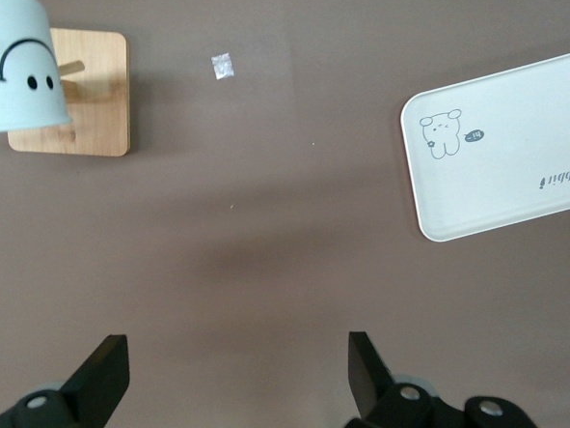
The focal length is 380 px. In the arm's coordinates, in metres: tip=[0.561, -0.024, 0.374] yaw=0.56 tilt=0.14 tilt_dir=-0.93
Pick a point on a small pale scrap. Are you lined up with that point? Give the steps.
Small pale scrap: at (224, 70)
Where the gripper would land: (253, 183)
Offset right in the picture ≈ -0.035 m
Offset up in the picture ≈ 0.155 m
Picture right, in the arm's axes = (cos(yaw), sin(yaw)) = (cos(0.56), sin(0.56)) = (0.847, 0.531)
Picture up, in the arm's axes = (-sin(yaw), cos(yaw)) = (-0.531, 0.847)
Move = offset right × picture right + offset up × picture up = -0.035 × (0.847, 0.531) + 0.155 × (-0.531, 0.847) = (-0.112, 0.113) m
Goal = tip + move = (0.561, -0.024) + (-0.112, 0.113) = (0.449, 0.089) m
Distance to move = √((-0.112)² + 0.113²) = 0.159 m
Lined up (within 0.02 m)? 0.159 ≥ 0.02, so no
